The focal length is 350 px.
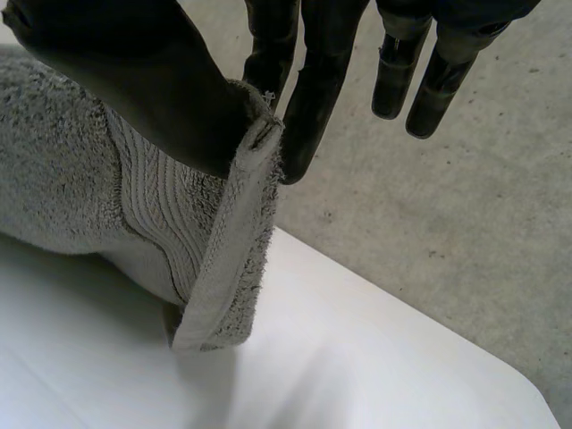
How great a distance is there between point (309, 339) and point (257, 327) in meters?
0.078

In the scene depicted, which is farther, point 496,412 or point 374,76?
point 374,76

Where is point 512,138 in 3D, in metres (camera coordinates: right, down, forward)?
(0.380, -0.122, 0.578)

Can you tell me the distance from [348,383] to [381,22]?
60.5 centimetres

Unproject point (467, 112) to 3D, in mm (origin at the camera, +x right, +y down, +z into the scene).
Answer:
(317, -170, 599)

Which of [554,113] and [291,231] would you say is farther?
[291,231]

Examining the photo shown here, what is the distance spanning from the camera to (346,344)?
51.4 centimetres

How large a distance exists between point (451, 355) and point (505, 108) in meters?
0.415

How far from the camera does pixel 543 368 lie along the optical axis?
590 millimetres

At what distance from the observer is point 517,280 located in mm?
593

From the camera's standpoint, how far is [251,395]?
1.285 ft

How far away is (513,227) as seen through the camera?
0.588 m

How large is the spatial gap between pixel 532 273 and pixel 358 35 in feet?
1.698

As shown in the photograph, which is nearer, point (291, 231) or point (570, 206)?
point (570, 206)

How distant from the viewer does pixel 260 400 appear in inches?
15.40

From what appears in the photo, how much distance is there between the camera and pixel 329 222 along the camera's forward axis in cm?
70.6

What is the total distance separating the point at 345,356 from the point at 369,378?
42 millimetres

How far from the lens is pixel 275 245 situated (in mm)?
676

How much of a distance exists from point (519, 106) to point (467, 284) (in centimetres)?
31.1

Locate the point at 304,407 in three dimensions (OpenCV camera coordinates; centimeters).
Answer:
(2.5, 22.7, 40.4)

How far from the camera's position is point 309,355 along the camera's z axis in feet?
1.551
